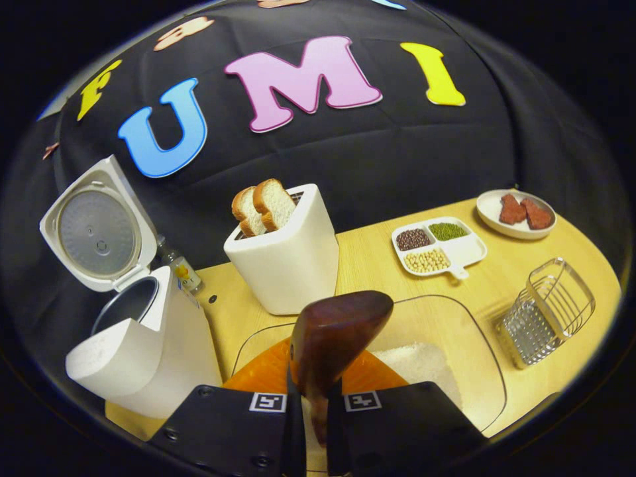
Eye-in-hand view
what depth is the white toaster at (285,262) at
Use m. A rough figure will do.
Maybe 0.26 m.

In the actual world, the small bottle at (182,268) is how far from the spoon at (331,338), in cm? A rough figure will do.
They're about 51 cm apart.

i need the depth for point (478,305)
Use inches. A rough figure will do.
About 8 in.

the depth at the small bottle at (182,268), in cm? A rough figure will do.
Maybe 44 cm.

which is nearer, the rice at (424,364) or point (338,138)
The rice at (424,364).

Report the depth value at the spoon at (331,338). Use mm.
The spoon at (331,338) sits about 62 mm away.

